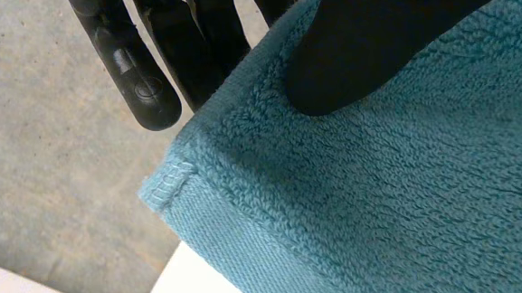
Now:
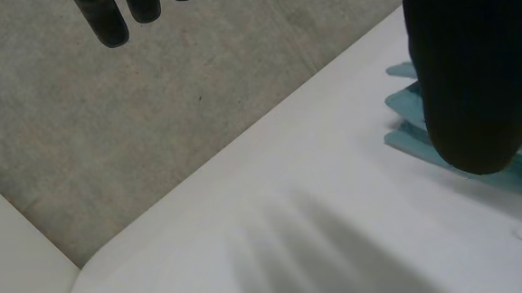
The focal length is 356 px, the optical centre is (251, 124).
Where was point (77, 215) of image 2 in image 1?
[110, 263]
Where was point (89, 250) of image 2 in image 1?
out of view
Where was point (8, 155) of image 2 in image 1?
[3, 223]
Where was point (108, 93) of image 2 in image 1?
[93, 109]
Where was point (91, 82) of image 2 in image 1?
[69, 103]
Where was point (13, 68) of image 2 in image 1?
out of view
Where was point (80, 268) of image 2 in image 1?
out of view
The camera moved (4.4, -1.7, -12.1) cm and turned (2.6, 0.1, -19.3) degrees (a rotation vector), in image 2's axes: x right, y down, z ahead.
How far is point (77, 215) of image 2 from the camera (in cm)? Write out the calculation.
Match in image 1: (110, 263)
Lens distortion: small
With the camera's turn undone = (110, 263) rotated by (-2.6, -0.1, 19.3) degrees = (66, 226)
Parallax in x = 66 - 77 = -11 px
Pixels from centre = 66 - 251 = -185 px
Depth = (focal length * move right - pixels from centre * move ahead) / parallax = (356 * 4.4 - (-185) * (-12.1)) / (-11) = (1566.4 - 2238.5) / (-11) = -672.1 / (-11) = 61.1 cm
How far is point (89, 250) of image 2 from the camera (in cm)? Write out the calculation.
Match in image 1: out of view, so can't triangulate
Depth ~ 63.0 cm
